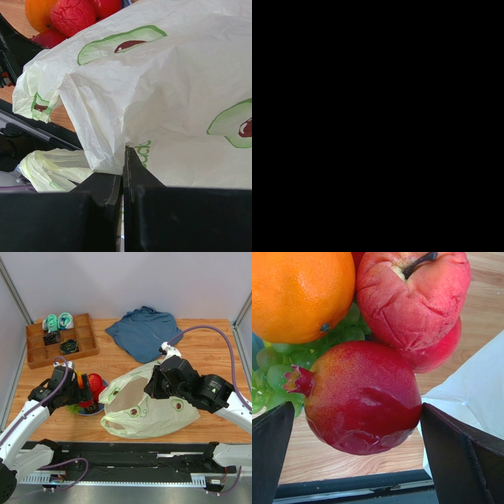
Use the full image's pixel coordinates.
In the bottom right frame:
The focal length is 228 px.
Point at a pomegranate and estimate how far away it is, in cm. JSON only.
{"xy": [362, 396], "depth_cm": 11.7}
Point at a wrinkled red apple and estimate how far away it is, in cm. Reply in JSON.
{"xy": [414, 299], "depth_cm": 11.0}
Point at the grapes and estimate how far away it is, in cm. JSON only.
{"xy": [254, 383], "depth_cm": 16.9}
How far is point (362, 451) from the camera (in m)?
0.127
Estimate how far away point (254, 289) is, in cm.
10.5
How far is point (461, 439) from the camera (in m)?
0.090
